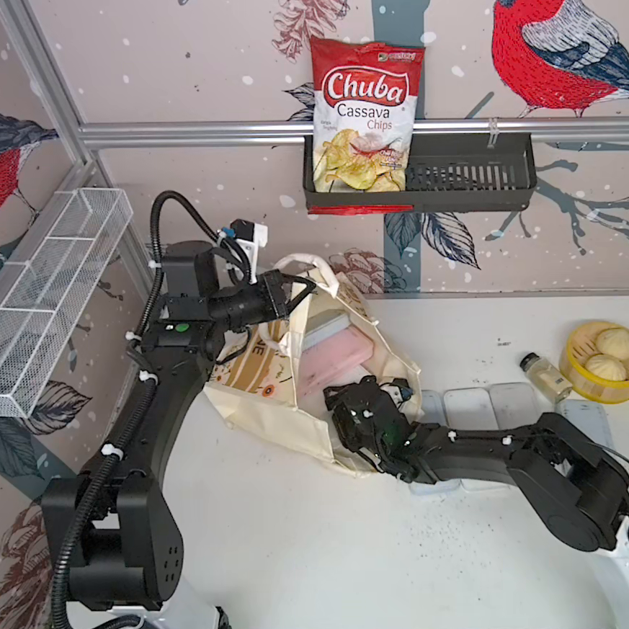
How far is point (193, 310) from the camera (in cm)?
65.3
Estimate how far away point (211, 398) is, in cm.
99.2
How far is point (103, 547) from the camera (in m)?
0.47
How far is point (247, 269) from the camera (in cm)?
70.1
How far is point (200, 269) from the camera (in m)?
0.65
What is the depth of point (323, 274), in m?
0.81
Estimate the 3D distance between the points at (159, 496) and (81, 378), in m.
0.66
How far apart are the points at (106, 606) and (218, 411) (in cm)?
51.8
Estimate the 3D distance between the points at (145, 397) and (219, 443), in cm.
48.9
